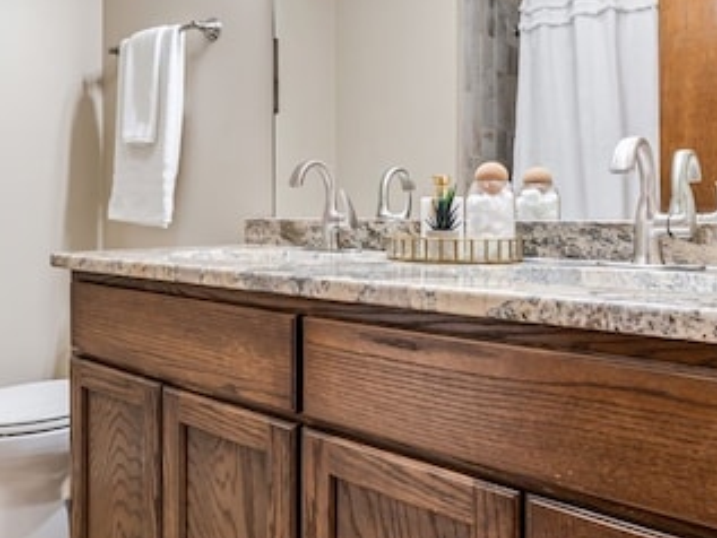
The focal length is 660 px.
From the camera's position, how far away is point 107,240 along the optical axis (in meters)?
2.35

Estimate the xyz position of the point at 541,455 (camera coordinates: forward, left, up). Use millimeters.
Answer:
(770, -186, -195)

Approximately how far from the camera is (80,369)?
52.2 inches

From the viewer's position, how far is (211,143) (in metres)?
2.00

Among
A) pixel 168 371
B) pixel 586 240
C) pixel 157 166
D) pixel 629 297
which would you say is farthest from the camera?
pixel 157 166

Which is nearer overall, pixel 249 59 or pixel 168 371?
pixel 168 371

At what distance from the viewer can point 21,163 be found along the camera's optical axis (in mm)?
2095

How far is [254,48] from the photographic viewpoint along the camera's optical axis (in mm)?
1861

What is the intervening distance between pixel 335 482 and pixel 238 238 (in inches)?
43.6

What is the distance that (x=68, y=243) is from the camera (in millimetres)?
2263

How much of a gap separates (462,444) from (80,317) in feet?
2.86

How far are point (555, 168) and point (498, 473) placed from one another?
777 millimetres

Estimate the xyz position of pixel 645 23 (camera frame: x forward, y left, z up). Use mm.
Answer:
(1289, -507, 450)

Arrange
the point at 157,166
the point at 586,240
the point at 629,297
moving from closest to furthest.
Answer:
the point at 629,297, the point at 586,240, the point at 157,166

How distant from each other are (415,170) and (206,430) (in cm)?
80

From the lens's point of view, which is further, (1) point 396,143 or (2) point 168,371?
(1) point 396,143

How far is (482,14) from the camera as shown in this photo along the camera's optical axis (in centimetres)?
145

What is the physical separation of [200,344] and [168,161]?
1050 millimetres

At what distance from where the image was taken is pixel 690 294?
80 centimetres

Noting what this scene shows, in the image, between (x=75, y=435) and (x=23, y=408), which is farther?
(x=23, y=408)

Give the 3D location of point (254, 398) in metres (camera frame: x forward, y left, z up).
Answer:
(1.03, 0.17, -0.20)

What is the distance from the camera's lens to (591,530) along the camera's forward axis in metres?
0.75

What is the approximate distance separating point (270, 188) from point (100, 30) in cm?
107
